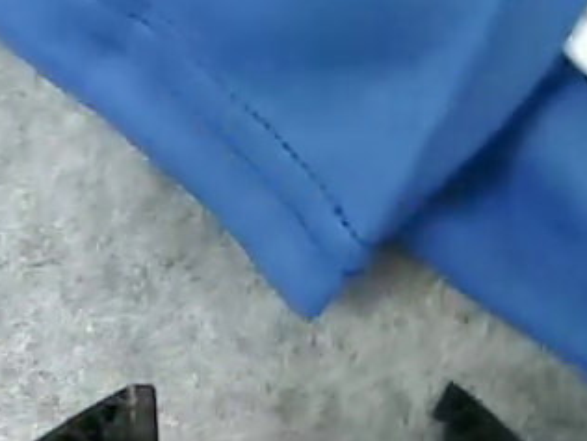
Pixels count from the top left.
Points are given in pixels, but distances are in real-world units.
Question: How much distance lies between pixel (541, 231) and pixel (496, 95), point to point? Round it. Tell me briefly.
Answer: Between pixel (541, 231) and pixel (496, 95), the distance is 3 cm.

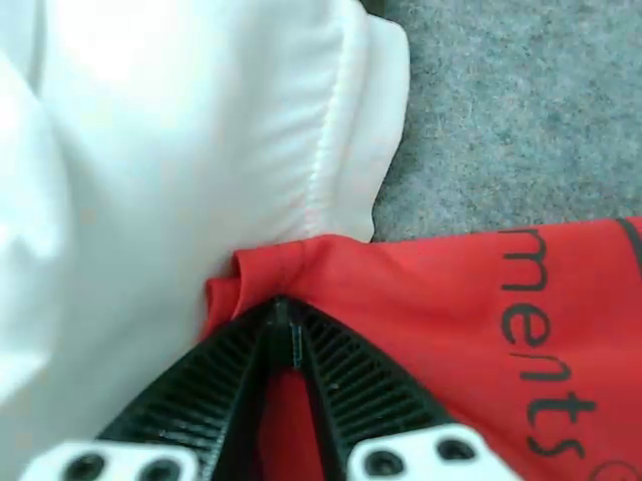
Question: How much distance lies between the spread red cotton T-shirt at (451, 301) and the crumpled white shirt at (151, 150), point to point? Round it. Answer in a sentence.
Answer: Between the spread red cotton T-shirt at (451, 301) and the crumpled white shirt at (151, 150), the distance is 9 cm.

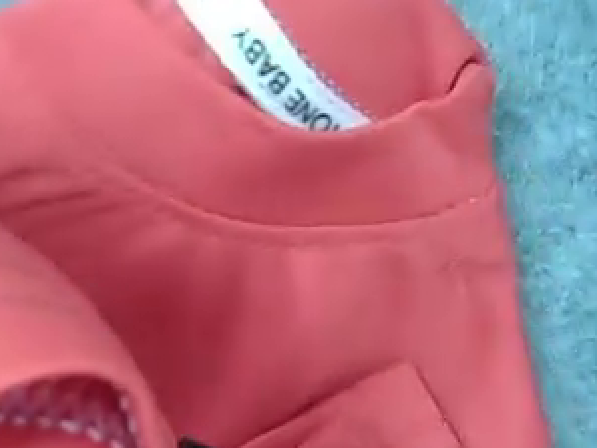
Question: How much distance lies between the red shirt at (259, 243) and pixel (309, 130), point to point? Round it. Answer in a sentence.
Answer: Between the red shirt at (259, 243) and pixel (309, 130), the distance is 2 cm.

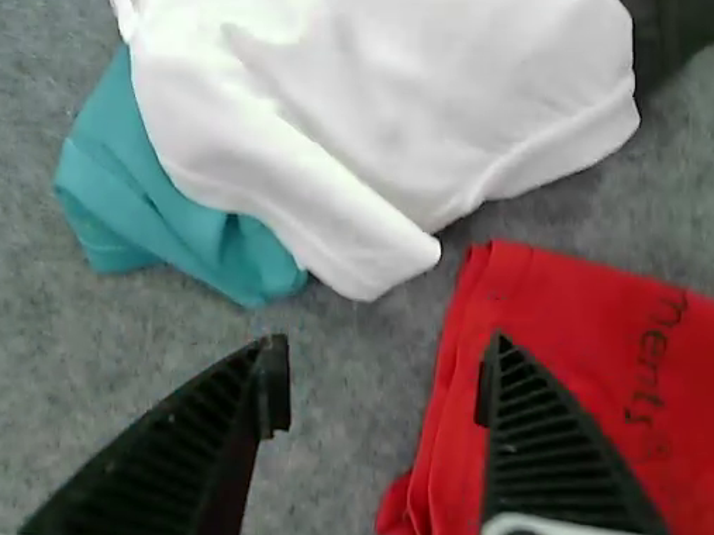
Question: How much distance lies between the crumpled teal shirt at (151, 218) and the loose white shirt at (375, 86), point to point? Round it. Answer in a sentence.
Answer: Between the crumpled teal shirt at (151, 218) and the loose white shirt at (375, 86), the distance is 10 cm.

